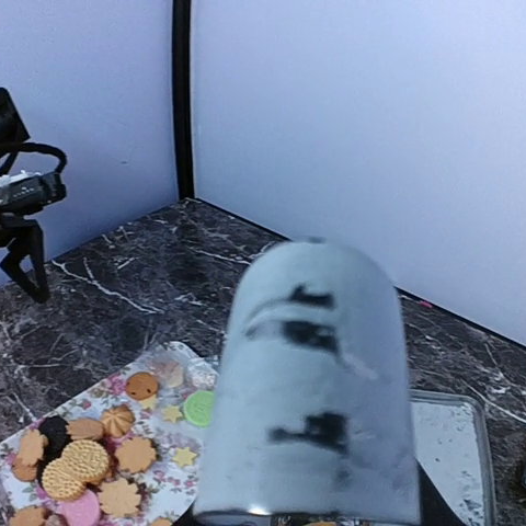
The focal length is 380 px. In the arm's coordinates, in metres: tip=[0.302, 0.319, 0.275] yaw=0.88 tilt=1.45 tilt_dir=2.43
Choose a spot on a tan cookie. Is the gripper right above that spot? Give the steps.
Tan cookie: at (119, 498)
Spot straight below the gripper: (318, 454)
Gap right in the picture ≈ -0.156 m
Gap up in the picture ≈ 0.057 m (measured in the arm's xy plane; from this camera angle, the point appears below the landing spot)
Picture right, in the arm's axes = (cos(yaw), sin(yaw)) = (cos(0.88), sin(0.88)) = (0.637, 0.771)
Picture up, in the arm's axes = (-sin(yaw), cos(yaw)) = (-0.771, 0.637)
Move = gap right × picture right + gap up × picture up = -0.156 × (0.637, 0.771) + 0.057 × (-0.771, 0.637) = (-0.143, -0.084) m
Target = tip + move = (0.302, 0.319) + (-0.143, -0.084) = (0.159, 0.235) m
Distance to move = √((-0.143)² + (-0.084)²) = 0.166 m
Lined up (within 0.02 m)? 0.166 ≥ 0.02, so no
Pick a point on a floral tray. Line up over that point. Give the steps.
Floral tray: at (168, 484)
Spot straight below the gripper: (318, 454)
Gap right in the picture ≈ -0.118 m
Gap up in the picture ≈ 0.088 m (measured in the arm's xy plane; from this camera angle, the point appears below the landing spot)
Picture right, in the arm's axes = (cos(yaw), sin(yaw)) = (cos(0.88), sin(0.88)) = (0.637, 0.771)
Picture up, in the arm's axes = (-sin(yaw), cos(yaw)) = (-0.771, 0.637)
Move = gap right × picture right + gap up × picture up = -0.118 × (0.637, 0.771) + 0.088 × (-0.771, 0.637) = (-0.143, -0.035) m
Target = tip + move = (0.302, 0.319) + (-0.143, -0.035) = (0.159, 0.284) m
Distance to move = √((-0.143)² + (-0.035)²) = 0.147 m
Already lined up (within 0.02 m)? 0.147 ≥ 0.02, so no
